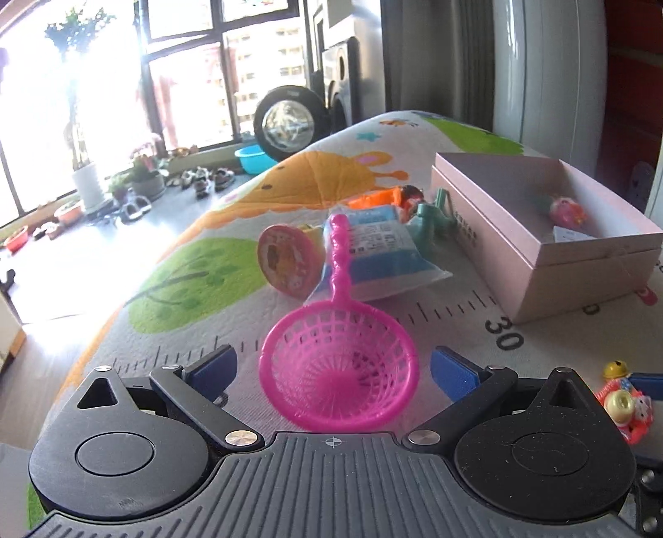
[INFO] more distant: the pink strainer at (338, 364) or point (319, 58): Point (319, 58).
[INFO] point (315, 6) range from camera: 60.7 in.
[INFO] point (177, 102) distance from viewpoint: 82.0 in.
[INFO] est. distance point (371, 159) to the pink strainer at (338, 364): 14.8 in.
